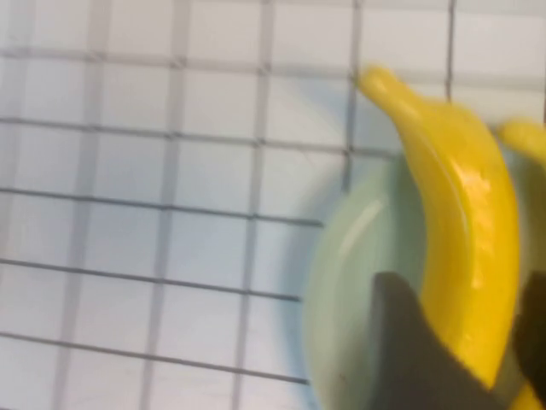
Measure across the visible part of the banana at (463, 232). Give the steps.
Real span ≈ 12.7 cm
Edge pixels: (425, 98), (500, 360)
Span in the image = √((500 − 425)² + (360 − 98)²) = 273 px
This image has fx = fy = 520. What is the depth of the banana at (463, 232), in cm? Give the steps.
Depth = focal length × real span / span in the image = 520 × 12.7 / 273 = 24.2 cm
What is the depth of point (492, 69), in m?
0.29
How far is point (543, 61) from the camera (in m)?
0.29
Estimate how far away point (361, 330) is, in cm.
27.6
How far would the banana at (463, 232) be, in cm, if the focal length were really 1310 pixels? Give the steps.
Depth = focal length × real span / span in the image = 1310 × 12.7 / 273 = 60.9 cm
